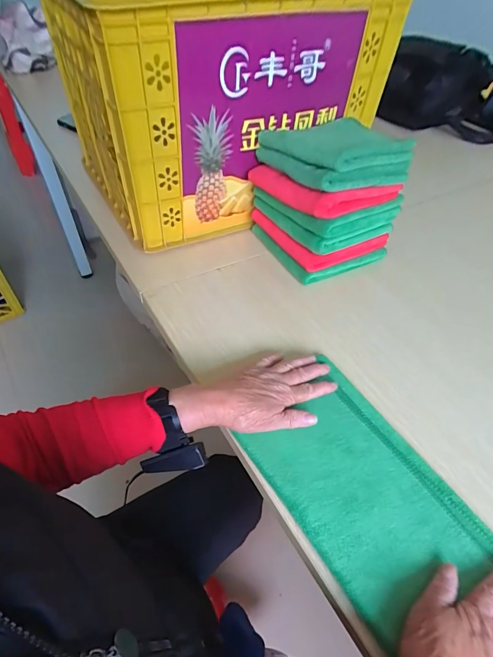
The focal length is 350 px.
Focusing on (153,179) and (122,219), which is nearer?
(153,179)

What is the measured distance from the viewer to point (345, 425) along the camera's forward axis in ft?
1.34

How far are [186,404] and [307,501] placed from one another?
0.16 m

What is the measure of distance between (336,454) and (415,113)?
1.34 m

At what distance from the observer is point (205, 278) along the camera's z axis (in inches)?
24.24

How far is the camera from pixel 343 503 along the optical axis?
335 millimetres

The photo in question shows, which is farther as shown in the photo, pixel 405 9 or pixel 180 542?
pixel 405 9

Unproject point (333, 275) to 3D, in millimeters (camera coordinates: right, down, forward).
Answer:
(143, -73, 636)

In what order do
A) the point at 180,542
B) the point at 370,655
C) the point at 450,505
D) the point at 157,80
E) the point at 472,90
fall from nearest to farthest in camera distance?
the point at 370,655 → the point at 450,505 → the point at 180,542 → the point at 157,80 → the point at 472,90

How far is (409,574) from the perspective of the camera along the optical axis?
0.949ft

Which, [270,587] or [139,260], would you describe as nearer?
[139,260]

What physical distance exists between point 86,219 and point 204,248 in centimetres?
170.5

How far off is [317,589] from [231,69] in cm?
115.1

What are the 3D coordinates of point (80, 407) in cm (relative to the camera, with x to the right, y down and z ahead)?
(-17.5, 8.8, 35.4)

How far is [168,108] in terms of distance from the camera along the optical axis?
54.0 cm

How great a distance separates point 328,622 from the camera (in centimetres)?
82.9

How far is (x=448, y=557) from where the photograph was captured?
0.30 meters

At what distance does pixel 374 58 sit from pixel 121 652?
82.8 centimetres

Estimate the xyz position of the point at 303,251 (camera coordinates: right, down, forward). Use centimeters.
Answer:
(8.6, -10.4, 59.9)

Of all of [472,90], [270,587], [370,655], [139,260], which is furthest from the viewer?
[472,90]

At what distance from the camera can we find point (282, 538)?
3.025ft

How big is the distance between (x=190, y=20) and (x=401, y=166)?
1.079ft

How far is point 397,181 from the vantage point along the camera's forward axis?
0.59m
